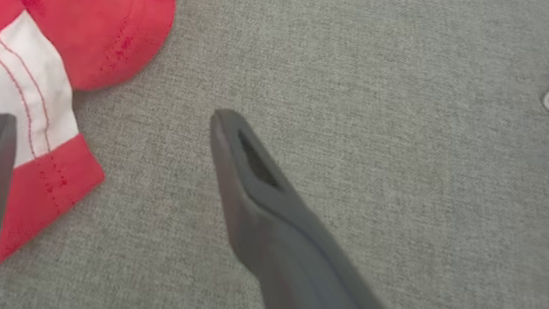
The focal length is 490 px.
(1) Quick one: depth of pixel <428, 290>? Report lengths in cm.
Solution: 17.0 centimetres
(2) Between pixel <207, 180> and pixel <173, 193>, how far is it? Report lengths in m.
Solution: 0.012 metres
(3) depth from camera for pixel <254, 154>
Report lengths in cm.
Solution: 9.9 centimetres
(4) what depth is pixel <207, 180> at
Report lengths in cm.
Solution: 16.3 centimetres
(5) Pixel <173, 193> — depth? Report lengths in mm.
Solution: 158 millimetres
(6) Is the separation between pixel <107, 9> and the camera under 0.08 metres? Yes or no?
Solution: no
